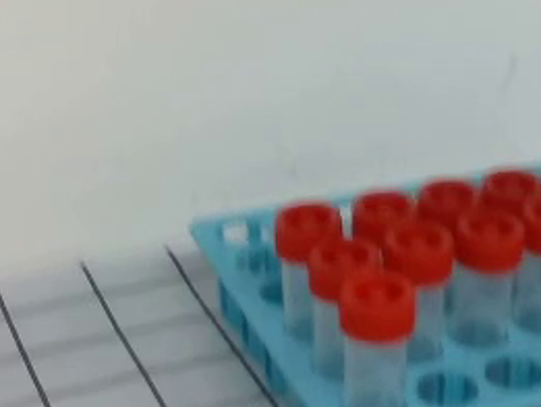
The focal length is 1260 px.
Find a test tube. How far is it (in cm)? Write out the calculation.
Pixel: (303, 227)
Endpoints: (307, 202), (307, 337)
Span in the image = 337 - 202 = 135 px
Real span: about 5.8 cm
Depth = focal length * real span / span in the image = 1260 * 5.8 / 135 = 54.1 cm
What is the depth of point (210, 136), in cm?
69.8
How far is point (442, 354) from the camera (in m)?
0.532
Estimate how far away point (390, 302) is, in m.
0.481
